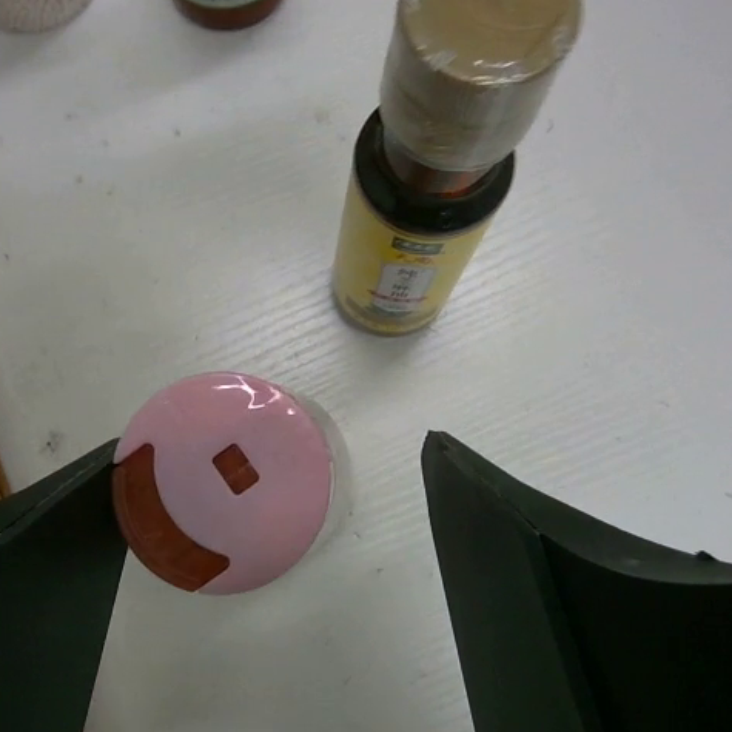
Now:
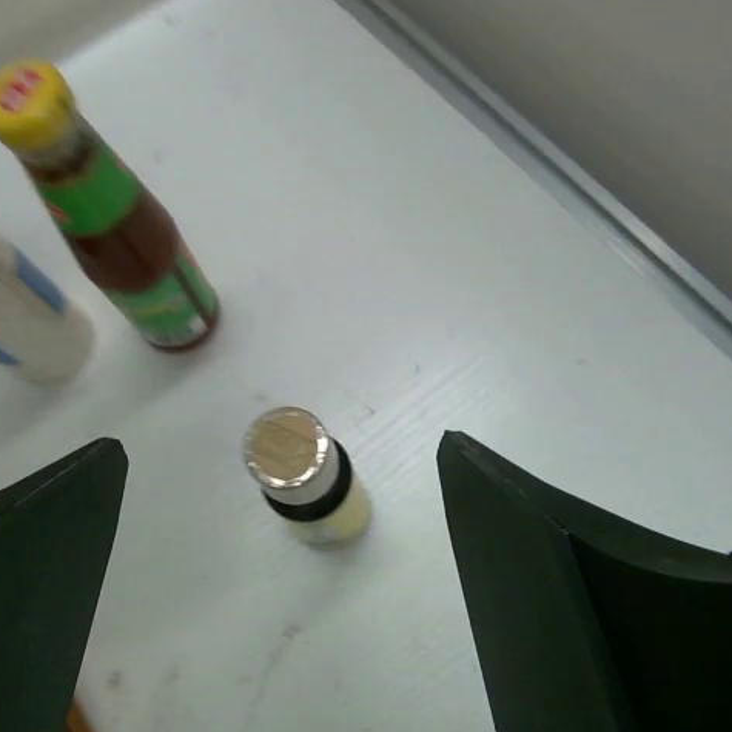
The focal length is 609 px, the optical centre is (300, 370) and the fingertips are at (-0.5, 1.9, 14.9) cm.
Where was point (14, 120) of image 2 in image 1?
out of view
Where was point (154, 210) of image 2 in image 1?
out of view
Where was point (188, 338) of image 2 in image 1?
[235, 1]
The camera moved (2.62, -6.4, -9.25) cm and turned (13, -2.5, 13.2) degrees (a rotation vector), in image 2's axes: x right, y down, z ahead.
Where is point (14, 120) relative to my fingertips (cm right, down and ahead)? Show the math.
Match in image 1: out of view, so can't triangulate
Depth by eye ≈ 21.2 cm
Right of the camera ≈ -10.1 cm
Down from the camera ≈ -8.8 cm
Offset = (right, down, depth) - fingertips = (-10.1, -8.8, 21.2) - (-0.5, 1.9, 14.9) = (-9.6, -10.7, 6.3) cm
If I closed now, would that point be between the fingertips? no
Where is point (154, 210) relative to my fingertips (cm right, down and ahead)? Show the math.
Match in image 1: out of view, so can't triangulate
Depth by eye ≈ 28.3 cm
Right of the camera = (x - centre x) * depth / focal length = (154 - 300) * 28.3 / 609 = -6.8 cm
Down from the camera = (y - centre y) * depth / focal length = (210 - 370) * 28.3 / 609 = -7.4 cm
Offset = (right, down, depth) - fingertips = (-6.8, -7.4, 28.3) - (-0.5, 1.9, 14.9) = (-6.3, -9.3, 13.4) cm
If I closed now, would that point be between the fingertips? no
